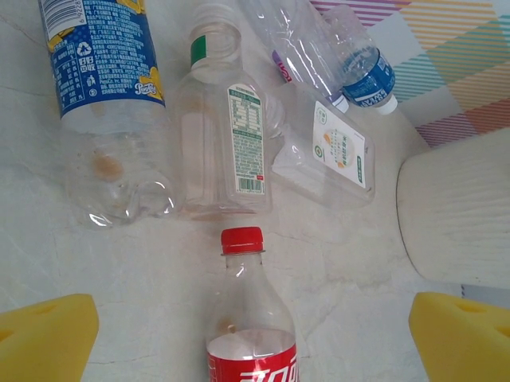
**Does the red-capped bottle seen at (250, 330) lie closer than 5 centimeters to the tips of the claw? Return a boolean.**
false

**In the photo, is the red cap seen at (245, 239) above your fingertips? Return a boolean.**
true

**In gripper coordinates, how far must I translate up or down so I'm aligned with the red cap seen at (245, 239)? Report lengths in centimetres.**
down 5.3

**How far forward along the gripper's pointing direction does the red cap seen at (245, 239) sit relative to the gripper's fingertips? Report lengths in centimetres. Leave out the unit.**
11.3

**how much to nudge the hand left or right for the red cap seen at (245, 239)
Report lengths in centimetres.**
left 0.4

